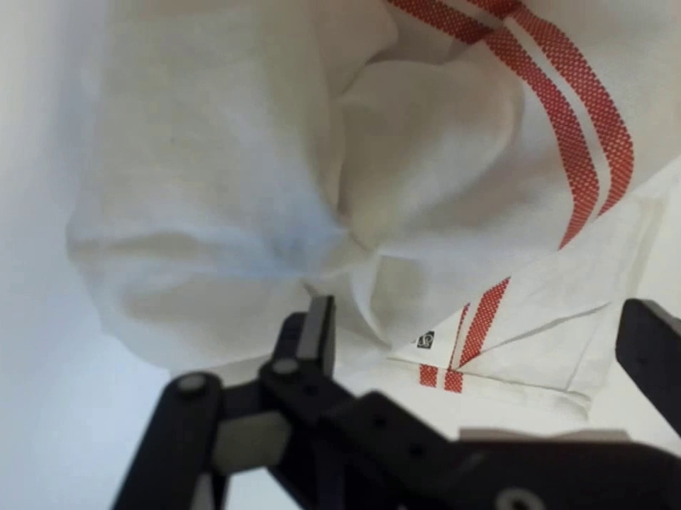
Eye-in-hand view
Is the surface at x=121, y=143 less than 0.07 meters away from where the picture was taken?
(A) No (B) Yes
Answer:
(A)
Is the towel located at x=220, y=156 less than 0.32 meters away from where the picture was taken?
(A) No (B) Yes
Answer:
(B)
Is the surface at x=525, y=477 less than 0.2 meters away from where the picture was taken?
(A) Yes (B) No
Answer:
(A)
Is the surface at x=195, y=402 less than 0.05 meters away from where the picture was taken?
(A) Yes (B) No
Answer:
(B)
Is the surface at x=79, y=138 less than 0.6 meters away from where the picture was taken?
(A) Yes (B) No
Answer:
(A)
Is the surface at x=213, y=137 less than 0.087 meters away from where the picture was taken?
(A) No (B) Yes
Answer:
(A)
